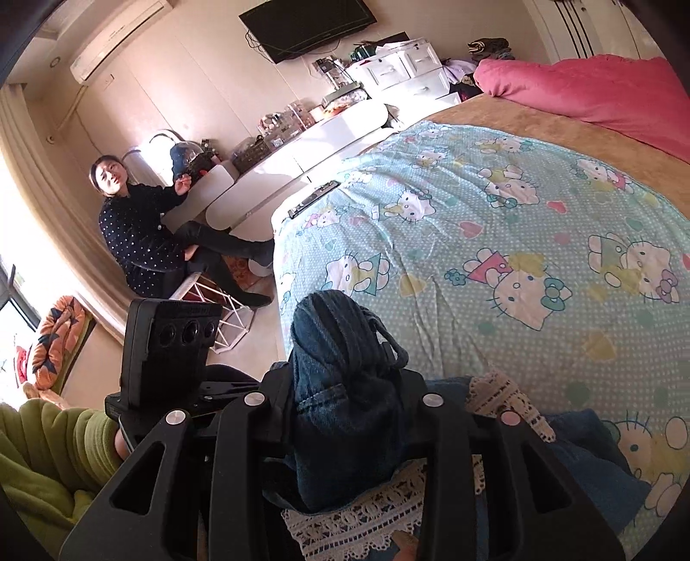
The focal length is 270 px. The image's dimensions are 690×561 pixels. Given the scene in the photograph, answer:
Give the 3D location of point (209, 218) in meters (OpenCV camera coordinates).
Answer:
(-0.745, -0.369, 1.321)

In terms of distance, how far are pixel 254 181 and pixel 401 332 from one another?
1.319 metres

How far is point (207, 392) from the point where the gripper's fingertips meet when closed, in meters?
0.146

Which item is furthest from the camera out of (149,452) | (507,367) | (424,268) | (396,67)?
(396,67)

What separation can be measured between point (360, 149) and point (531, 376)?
1420 millimetres

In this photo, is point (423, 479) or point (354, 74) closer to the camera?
point (423, 479)

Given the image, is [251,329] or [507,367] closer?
[507,367]

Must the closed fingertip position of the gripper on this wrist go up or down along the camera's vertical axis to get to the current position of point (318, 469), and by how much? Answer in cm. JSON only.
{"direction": "down", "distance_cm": 3.0}

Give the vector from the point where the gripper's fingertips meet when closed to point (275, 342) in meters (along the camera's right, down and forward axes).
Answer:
(-0.315, 0.239, 1.067)

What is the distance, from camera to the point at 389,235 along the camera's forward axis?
0.387m

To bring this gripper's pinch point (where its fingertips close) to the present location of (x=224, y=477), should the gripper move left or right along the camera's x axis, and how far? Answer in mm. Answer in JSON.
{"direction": "left", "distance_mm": 29}

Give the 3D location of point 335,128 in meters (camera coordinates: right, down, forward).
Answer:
(-0.036, -0.854, 1.275)

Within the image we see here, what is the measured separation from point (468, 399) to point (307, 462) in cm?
11.7

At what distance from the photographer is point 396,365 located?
0.108 metres

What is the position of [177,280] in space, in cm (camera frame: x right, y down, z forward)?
(-72.8, -1.5, 101.1)

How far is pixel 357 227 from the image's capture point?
452 mm

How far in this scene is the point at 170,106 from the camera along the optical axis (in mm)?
1164

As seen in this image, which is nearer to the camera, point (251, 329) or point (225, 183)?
point (225, 183)

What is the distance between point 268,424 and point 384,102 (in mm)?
1620

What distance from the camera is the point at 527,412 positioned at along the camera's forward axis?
11.7 centimetres

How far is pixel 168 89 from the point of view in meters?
1.091

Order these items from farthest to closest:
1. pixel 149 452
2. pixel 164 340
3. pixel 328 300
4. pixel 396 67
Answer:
pixel 396 67, pixel 164 340, pixel 328 300, pixel 149 452

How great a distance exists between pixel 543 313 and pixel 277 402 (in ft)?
0.764

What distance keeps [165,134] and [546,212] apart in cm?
197.9

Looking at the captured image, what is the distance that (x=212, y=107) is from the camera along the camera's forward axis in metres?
1.270

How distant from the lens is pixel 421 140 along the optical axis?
2.016 feet

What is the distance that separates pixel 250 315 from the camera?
4.575ft
